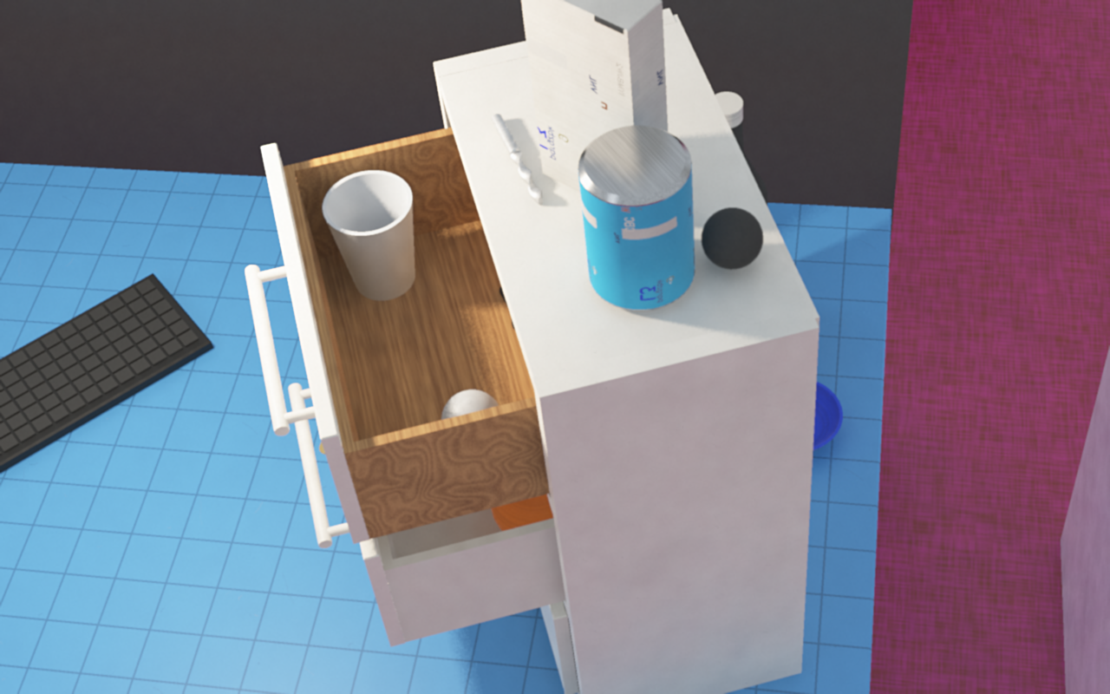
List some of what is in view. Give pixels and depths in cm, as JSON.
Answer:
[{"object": "cup", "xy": [377, 251], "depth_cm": 134.9}, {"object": "ball", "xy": [732, 238], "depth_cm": 116.5}]

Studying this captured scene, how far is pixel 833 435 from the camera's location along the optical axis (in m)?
1.647

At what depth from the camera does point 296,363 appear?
1.793 metres

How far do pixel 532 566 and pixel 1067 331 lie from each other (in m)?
1.429

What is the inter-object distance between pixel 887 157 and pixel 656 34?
1036mm

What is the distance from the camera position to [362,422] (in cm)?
132.5

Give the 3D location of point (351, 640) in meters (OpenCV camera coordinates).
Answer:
(-0.185, 0.268, 1.574)

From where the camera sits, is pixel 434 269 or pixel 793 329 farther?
pixel 434 269

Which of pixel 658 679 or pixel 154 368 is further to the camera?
pixel 154 368

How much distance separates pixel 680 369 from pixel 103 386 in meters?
0.826

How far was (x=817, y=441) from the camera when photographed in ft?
5.461

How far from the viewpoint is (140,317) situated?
1829 mm

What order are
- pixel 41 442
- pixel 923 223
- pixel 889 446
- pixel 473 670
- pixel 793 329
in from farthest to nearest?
pixel 923 223
pixel 889 446
pixel 41 442
pixel 473 670
pixel 793 329

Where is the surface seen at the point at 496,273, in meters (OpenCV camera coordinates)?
(-0.048, -0.060, 1.413)

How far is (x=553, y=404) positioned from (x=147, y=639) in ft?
2.054

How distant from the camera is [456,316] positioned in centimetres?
138.7

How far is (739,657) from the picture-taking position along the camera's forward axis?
1.466 meters

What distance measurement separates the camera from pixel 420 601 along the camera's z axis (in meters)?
1.336
